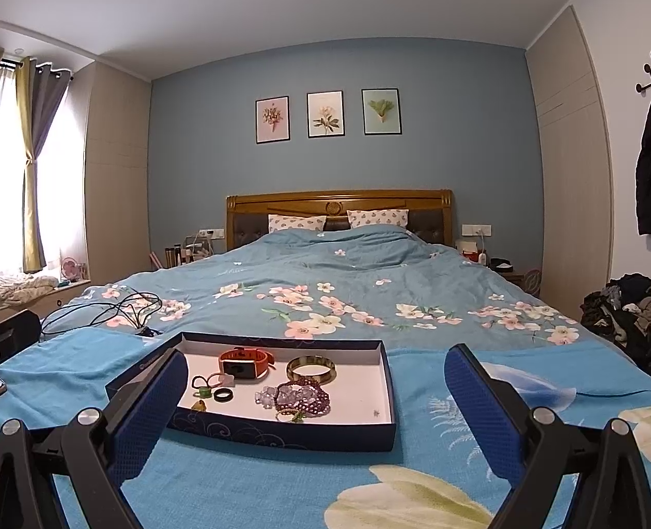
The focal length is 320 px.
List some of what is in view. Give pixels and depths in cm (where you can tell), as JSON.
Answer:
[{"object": "purple bead bracelet", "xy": [303, 397]}, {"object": "amber bangle", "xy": [311, 369]}, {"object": "orange wristband", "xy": [244, 362], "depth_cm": 36.3}, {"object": "black ring", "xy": [223, 394]}, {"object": "shallow navy box", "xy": [282, 435], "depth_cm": 24.2}]

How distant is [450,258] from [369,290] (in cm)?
71.9

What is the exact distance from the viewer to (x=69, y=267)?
6.444 ft

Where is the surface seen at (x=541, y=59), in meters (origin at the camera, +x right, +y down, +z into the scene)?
(1.773, -1.646, 1.714)

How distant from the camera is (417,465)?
217mm

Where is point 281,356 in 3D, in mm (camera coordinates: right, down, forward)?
(-59, 126, 421)

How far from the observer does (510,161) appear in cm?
216.8

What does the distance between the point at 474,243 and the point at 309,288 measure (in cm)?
180.5

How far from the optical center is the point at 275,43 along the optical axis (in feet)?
7.313

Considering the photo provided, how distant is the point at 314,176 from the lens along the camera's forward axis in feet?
8.045

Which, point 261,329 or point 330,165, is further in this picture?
point 330,165

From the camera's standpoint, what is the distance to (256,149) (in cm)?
249.2

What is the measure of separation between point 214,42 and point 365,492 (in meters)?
2.925

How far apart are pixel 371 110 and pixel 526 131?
1.340m

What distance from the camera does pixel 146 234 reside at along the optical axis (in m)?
2.731

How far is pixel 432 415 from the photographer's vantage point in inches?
11.20

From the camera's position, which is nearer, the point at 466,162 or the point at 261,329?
the point at 261,329
